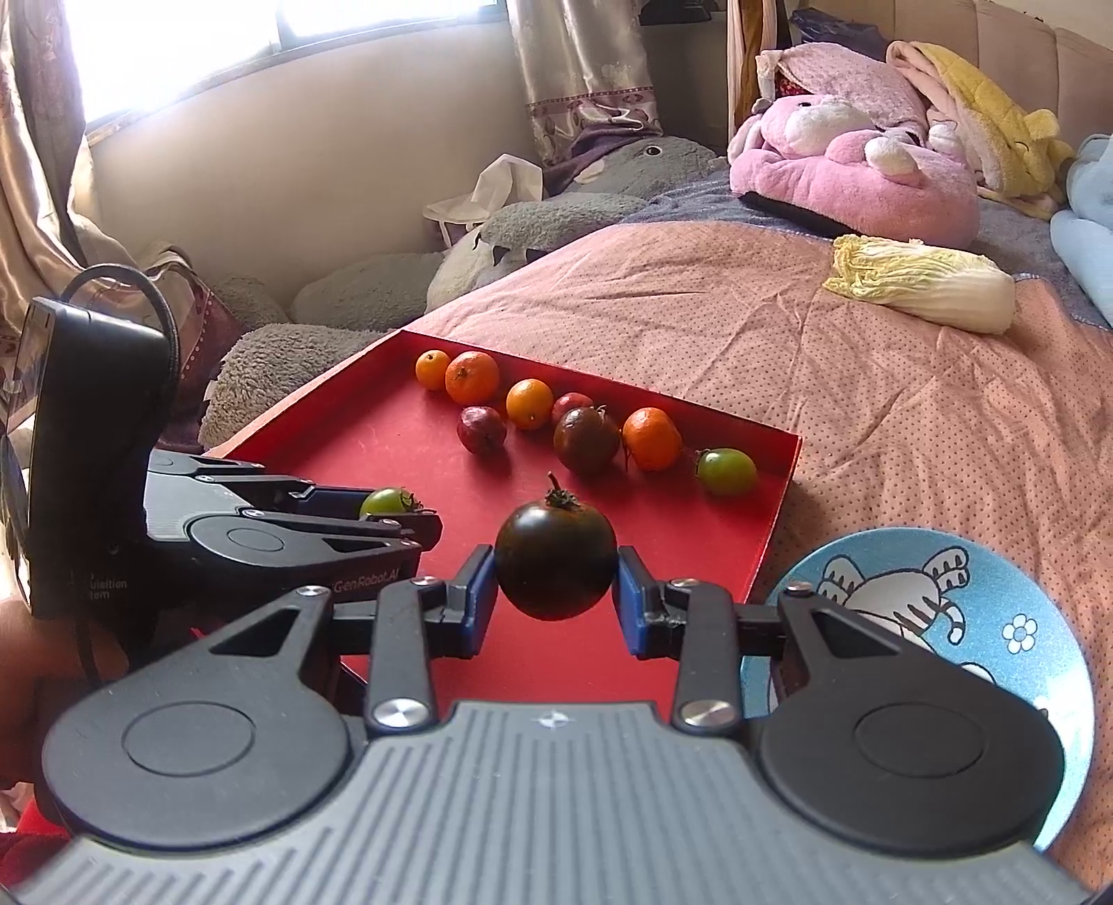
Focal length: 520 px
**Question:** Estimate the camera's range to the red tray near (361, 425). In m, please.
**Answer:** 0.386 metres

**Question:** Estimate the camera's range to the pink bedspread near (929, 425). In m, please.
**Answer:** 0.308 metres

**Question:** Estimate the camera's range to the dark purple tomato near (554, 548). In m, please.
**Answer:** 0.127 metres

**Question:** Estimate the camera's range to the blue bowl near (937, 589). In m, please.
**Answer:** 0.223 metres

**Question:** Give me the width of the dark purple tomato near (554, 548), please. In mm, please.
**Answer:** 32 millimetres

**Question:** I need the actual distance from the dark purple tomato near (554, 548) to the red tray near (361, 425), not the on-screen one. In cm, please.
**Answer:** 30.2 centimetres

